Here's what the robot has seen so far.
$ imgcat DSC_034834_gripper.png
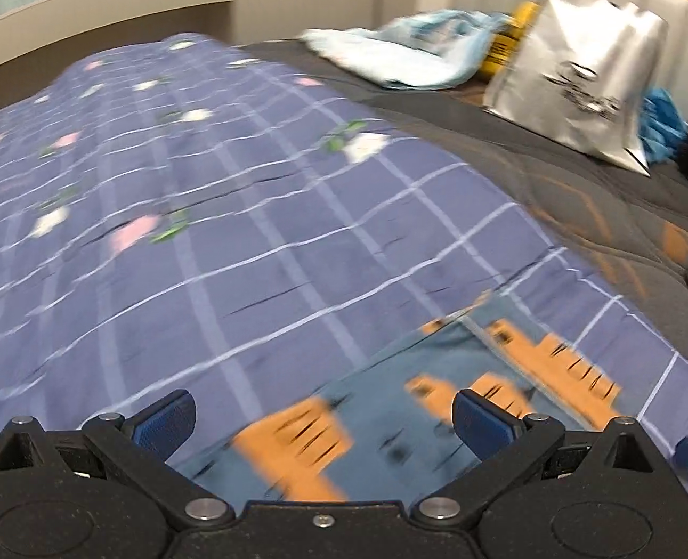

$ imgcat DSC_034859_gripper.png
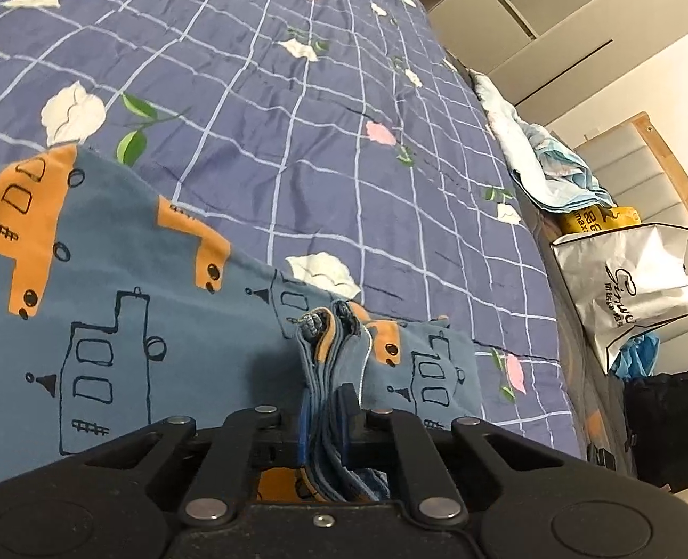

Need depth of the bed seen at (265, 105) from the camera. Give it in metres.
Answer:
Roughly 0.297 metres.
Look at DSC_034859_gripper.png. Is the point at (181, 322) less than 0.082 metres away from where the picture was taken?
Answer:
No.
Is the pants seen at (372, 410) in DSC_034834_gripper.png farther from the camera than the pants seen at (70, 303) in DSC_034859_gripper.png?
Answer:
Yes.
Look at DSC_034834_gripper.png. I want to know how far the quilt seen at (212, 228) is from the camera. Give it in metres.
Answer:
Roughly 0.292 metres.
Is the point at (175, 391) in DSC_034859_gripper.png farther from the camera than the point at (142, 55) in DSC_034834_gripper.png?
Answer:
No.
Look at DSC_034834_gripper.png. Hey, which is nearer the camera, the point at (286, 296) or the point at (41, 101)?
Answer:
The point at (286, 296).
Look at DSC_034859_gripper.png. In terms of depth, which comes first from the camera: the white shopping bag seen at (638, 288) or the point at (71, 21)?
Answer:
The point at (71, 21).
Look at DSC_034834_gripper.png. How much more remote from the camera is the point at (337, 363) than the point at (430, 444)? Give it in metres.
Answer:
Roughly 0.052 metres.
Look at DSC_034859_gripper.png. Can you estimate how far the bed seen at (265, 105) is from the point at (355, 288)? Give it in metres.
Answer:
Roughly 0.169 metres.
